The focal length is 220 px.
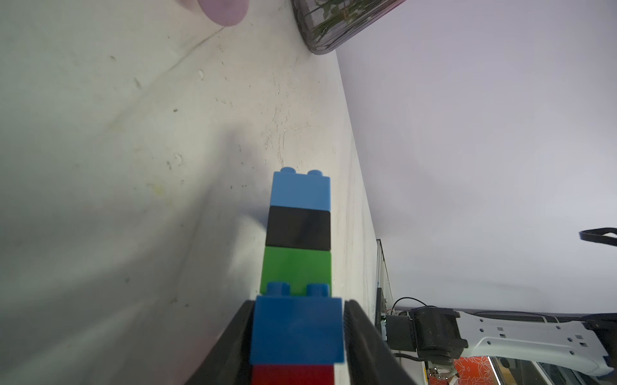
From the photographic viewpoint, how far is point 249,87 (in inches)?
6.39

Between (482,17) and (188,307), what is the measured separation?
76.5cm

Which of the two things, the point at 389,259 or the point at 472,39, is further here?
the point at 389,259

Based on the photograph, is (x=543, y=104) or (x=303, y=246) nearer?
(x=303, y=246)

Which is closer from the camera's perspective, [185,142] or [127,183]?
[127,183]

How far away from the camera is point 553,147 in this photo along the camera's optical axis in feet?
1.777

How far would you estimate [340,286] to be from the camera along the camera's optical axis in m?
0.292

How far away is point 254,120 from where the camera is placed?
0.162 m

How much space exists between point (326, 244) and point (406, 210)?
0.686 metres

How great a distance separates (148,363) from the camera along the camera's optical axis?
0.078m

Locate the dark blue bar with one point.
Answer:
(297,329)

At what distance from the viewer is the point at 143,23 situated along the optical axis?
0.306ft

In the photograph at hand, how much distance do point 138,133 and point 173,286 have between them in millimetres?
59

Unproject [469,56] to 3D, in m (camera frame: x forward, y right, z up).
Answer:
(0.540, 0.412, 0.311)

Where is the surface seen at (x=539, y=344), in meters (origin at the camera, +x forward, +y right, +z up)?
(0.364, 0.396, -0.245)

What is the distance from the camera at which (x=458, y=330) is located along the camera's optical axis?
0.400 m

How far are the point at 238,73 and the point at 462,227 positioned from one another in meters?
0.769

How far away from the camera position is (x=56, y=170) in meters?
0.063
